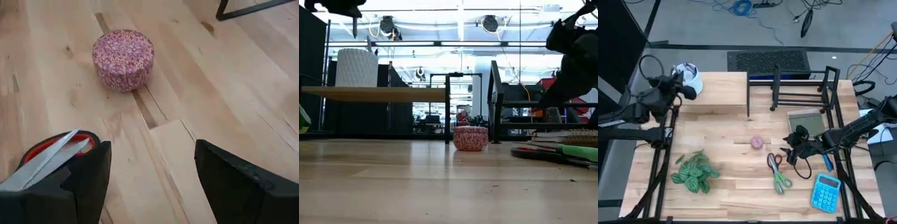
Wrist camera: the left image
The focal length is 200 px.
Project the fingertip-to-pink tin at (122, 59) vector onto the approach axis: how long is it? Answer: 4.0 inches
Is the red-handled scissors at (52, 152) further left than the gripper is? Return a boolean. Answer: true
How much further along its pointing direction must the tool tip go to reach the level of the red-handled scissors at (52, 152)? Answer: 2.1 inches
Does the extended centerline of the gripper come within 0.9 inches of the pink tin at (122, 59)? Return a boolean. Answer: false
